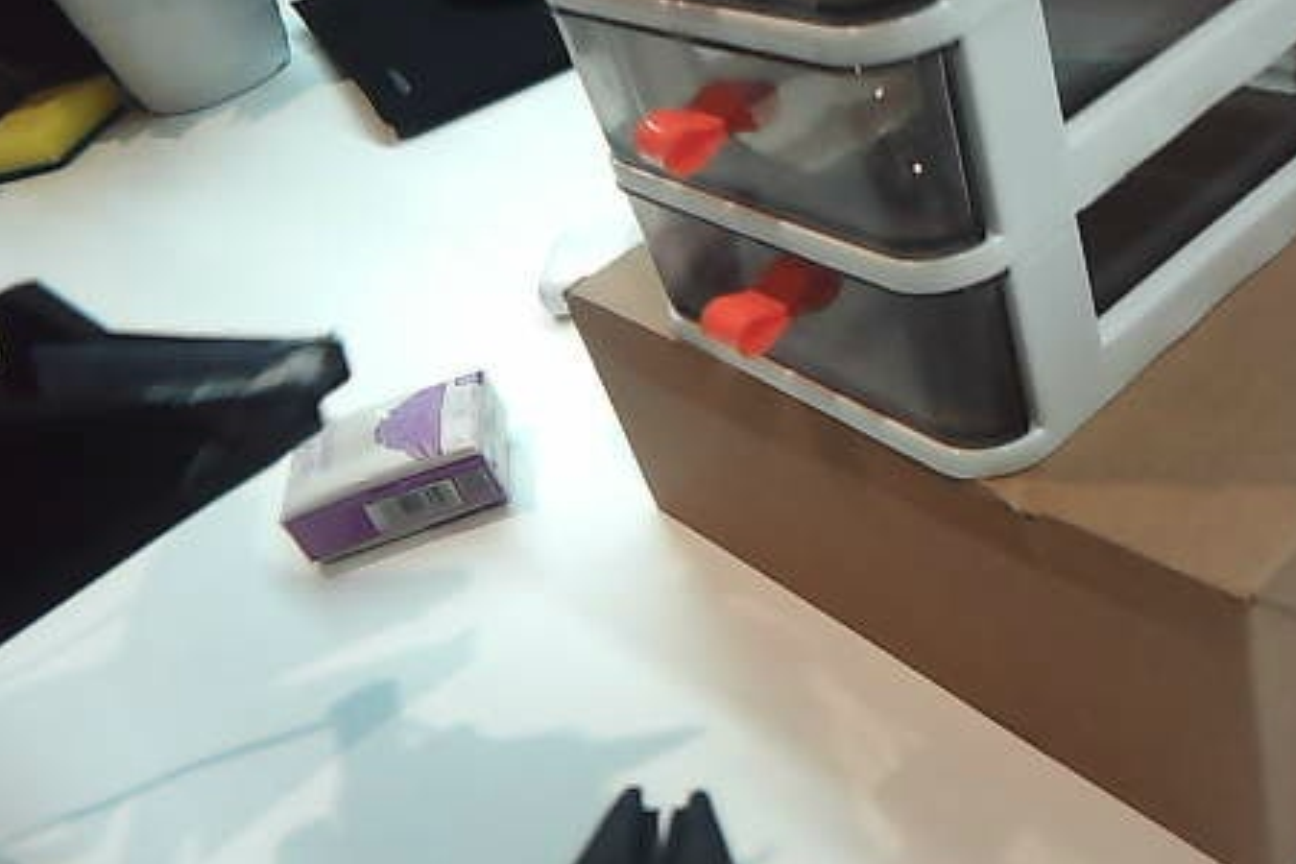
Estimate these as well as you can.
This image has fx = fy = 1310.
If the photo were mistakenly rotated 180 degrees and then flipped left-to-right, which side of centre would the box at (407, 468) be on, left or right?
A: left
B: right
A: left
For the box at (407, 468) to be deleted by the crop, which half of the frame should be trimmed off, right or left?
A: right
B: left
B: left
